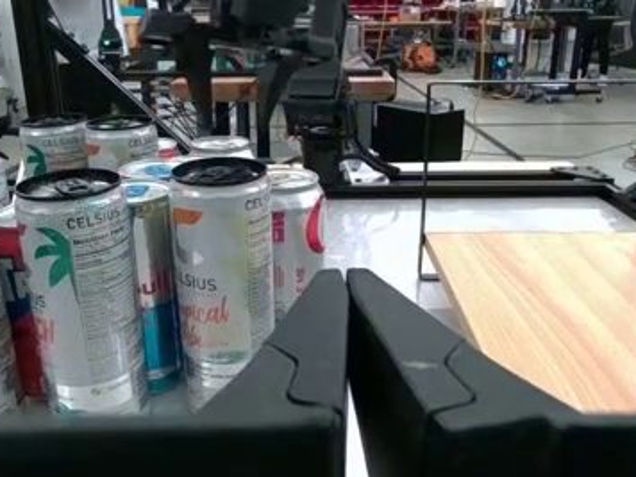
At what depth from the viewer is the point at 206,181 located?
1.028ft

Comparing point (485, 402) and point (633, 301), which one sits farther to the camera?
point (633, 301)

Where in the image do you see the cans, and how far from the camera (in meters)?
(72,272), 0.288 meters

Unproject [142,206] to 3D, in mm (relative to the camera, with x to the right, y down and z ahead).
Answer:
(-105, -19, 338)

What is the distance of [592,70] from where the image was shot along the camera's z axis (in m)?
4.672

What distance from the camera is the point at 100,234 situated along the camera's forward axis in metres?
0.288

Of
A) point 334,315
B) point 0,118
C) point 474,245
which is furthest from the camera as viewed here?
point 0,118

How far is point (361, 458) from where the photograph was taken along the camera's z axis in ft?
1.084

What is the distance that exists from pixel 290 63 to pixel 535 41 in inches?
179.26

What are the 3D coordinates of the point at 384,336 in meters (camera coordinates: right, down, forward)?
(0.009, 0.013, 0.079)

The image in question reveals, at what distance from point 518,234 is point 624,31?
182.80 inches

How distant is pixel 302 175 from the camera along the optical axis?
0.420 metres

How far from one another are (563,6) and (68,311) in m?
4.954

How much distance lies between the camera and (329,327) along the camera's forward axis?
0.081 m

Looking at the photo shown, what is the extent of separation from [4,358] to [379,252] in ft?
1.255

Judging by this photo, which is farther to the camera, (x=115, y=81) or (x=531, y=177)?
(x=531, y=177)

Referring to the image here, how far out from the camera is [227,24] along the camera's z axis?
0.498 m

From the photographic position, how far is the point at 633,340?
14.59 inches
